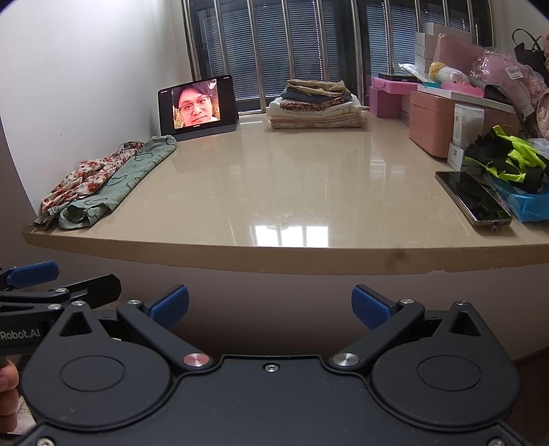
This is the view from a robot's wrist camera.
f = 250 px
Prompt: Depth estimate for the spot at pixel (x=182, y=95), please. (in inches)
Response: 32.5 inches

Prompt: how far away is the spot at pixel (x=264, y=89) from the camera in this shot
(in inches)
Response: 37.1 inches

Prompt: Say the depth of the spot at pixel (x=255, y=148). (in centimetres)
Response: 59.0 centimetres

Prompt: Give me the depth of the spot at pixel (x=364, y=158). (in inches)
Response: 18.7 inches

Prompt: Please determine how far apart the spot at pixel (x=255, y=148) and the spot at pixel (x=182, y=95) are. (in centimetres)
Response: 47.4 centimetres

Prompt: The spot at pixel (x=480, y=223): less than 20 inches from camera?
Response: Yes

